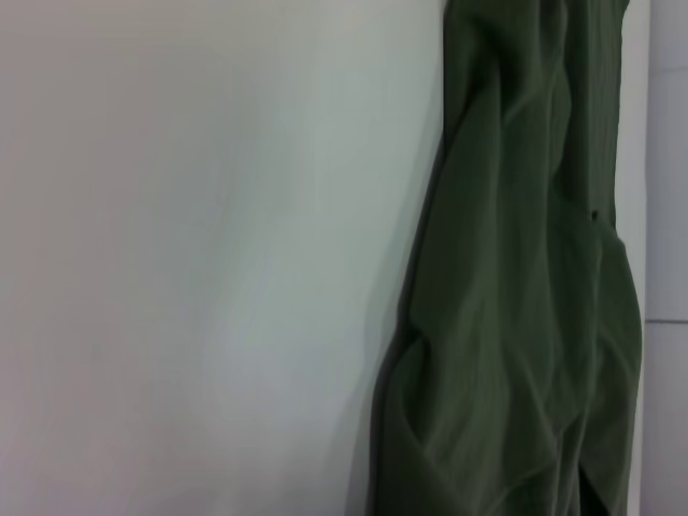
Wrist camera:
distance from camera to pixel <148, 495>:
4 inches
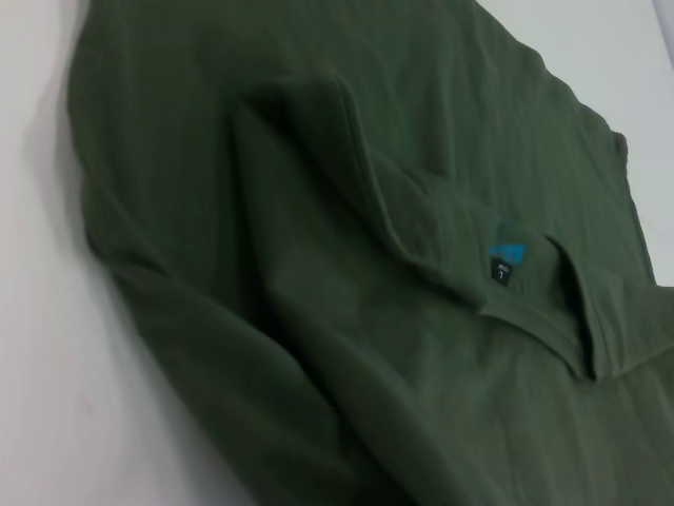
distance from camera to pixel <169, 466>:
7 inches
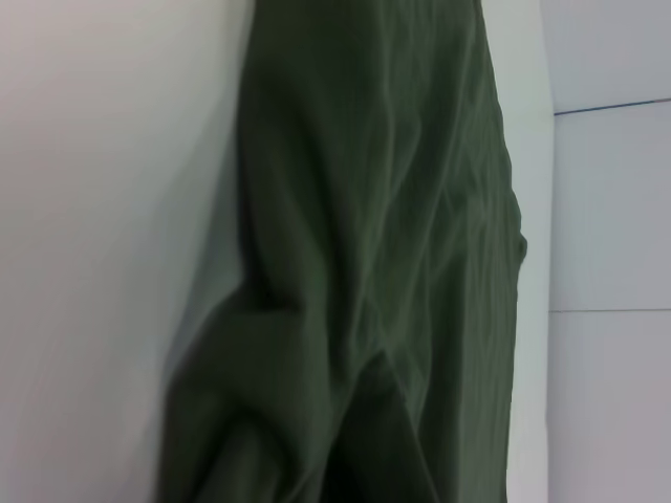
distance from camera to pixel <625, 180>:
41 inches
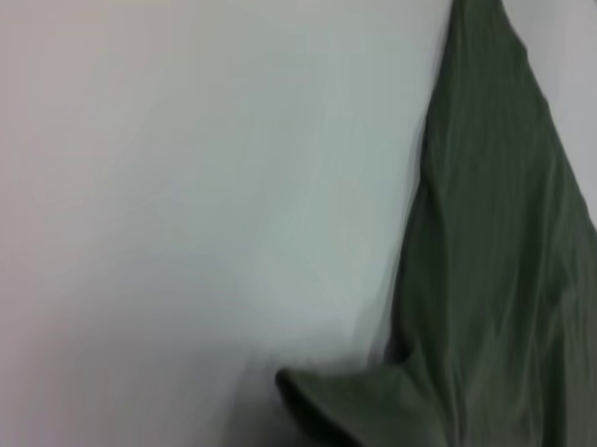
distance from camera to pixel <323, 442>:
10 inches
